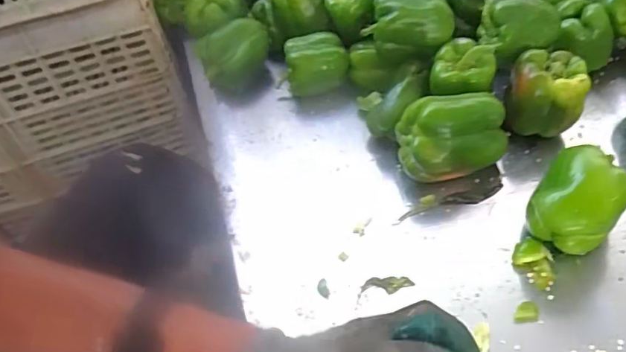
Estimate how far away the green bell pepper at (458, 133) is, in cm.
59.5
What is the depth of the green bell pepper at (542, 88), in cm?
63.0
